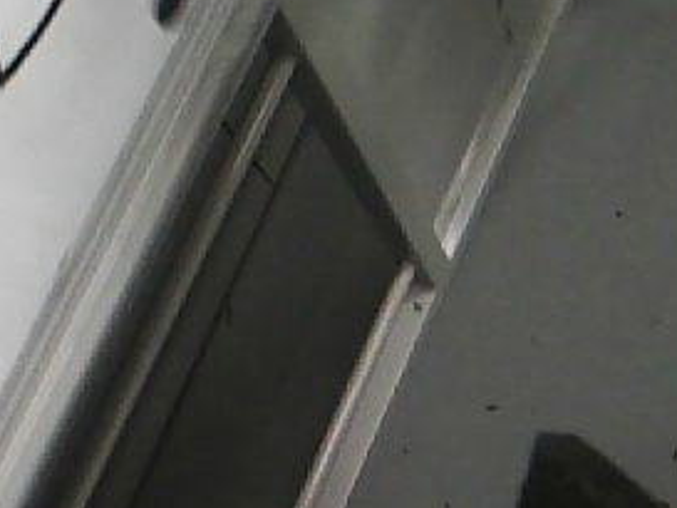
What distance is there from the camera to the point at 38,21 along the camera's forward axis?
0.976 ft

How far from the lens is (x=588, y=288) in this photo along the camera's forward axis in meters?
1.141

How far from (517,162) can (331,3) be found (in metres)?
0.751

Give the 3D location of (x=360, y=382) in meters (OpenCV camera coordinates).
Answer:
(0.012, 0.071, 0.690)

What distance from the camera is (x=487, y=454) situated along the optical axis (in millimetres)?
1116

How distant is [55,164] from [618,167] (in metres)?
0.926

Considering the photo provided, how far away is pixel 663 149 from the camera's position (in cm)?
116.6

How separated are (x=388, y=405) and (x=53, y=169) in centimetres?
43.6

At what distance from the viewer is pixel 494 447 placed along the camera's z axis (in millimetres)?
1116

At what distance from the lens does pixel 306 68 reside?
457 millimetres

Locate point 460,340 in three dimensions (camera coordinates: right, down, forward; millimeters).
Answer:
(110, 79, 1154)

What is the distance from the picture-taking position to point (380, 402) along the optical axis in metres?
0.709

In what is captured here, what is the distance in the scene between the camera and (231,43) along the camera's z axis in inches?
12.97

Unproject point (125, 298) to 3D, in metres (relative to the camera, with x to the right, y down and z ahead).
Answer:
(-0.056, 0.012, 0.321)

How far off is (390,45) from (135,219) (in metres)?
0.255

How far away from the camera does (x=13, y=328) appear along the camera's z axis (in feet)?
1.006
